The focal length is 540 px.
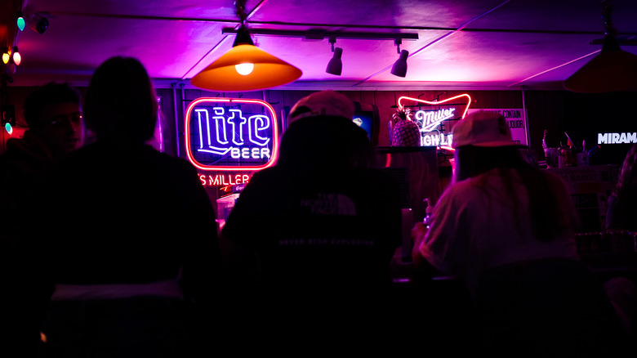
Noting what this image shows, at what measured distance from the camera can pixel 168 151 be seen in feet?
23.6

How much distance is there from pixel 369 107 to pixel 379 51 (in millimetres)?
1120

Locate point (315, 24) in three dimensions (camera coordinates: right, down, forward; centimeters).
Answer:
(-3, -147, 517)

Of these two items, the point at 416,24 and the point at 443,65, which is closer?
the point at 416,24

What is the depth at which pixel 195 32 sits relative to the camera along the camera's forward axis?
5156 millimetres

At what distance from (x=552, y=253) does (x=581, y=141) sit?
7.58 m

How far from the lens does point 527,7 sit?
4945mm

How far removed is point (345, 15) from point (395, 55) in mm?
1563

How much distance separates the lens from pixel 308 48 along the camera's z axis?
592 cm

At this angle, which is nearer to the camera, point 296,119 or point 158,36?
point 296,119

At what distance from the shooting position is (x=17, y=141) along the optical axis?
2.09m

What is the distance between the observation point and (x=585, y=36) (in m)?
6.00

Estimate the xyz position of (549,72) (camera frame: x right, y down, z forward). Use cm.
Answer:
(332, -153, 779)

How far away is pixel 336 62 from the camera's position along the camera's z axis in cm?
555

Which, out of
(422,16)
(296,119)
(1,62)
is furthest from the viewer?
(422,16)

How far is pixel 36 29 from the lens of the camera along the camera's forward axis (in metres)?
4.10

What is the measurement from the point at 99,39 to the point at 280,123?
9.38 feet

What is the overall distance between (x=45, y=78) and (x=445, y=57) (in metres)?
4.87

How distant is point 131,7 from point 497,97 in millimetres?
6185

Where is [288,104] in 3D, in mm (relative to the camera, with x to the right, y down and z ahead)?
(-424, -1063, 7695)

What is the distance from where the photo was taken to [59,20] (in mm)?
4621

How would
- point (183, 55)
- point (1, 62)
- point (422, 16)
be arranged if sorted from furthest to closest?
point (183, 55)
point (422, 16)
point (1, 62)

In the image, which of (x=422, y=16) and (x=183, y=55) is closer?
(x=422, y=16)
